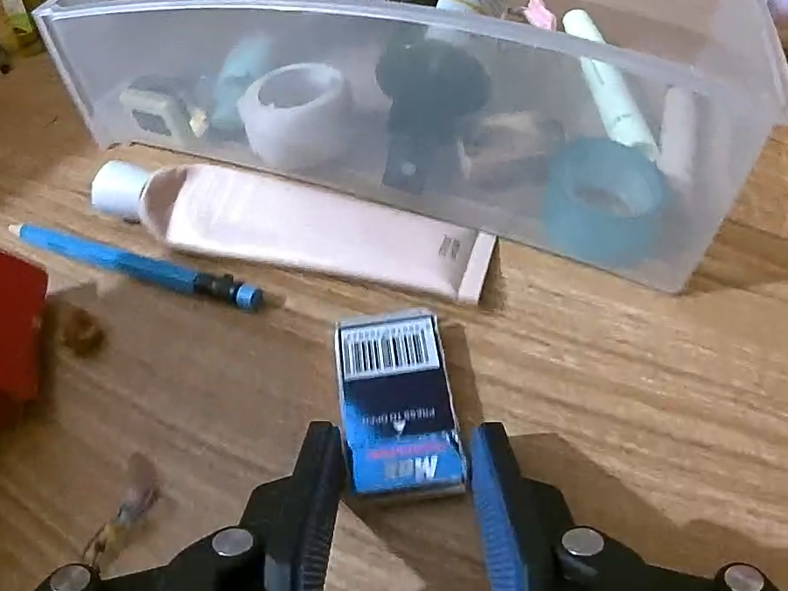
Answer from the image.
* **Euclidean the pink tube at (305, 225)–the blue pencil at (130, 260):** 6.4 cm
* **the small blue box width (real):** 2.7 cm
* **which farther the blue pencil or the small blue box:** the blue pencil
